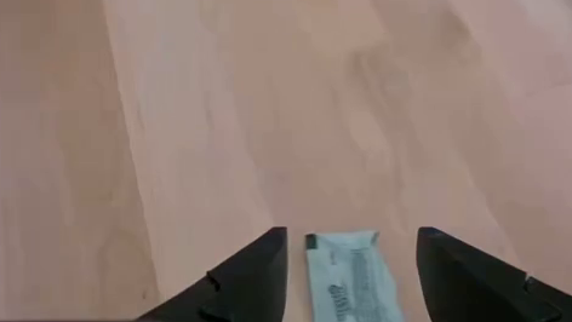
(1) In this image, which is closer: the Stevia sachet located at [358, 303] or the spot at [293, 78]?
Solution: the Stevia sachet located at [358, 303]
(2) Which is the closer of the two, the spot at [434, 15] or the spot at [384, 239]?
Solution: the spot at [384, 239]
(3) How far does the camera sit from the spot at [359, 272]?
Solution: 14.9 cm
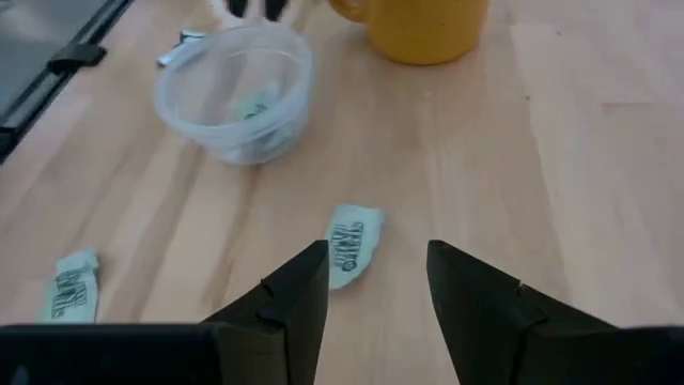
(4) In this image, which is closer: the sachet located at [352, 245] or the spot at [308, 255]?
Solution: the spot at [308, 255]
(5) Which is the closer of the two, the worktop located at [599, 183] or the spot at [305, 363]?
Solution: the spot at [305, 363]
(6) How far does the camera sit from the spot at [56, 165]?
Solution: 27.7 cm
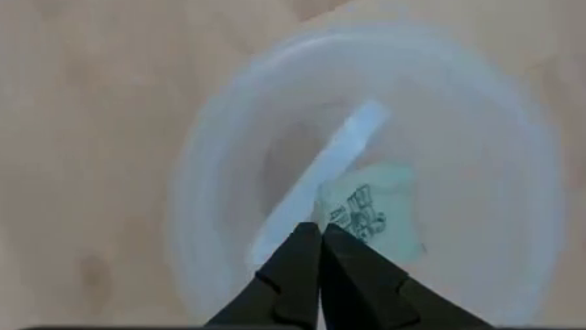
(7) How far does the camera sit from the spot at [538, 83]?
Solution: 17.5 cm
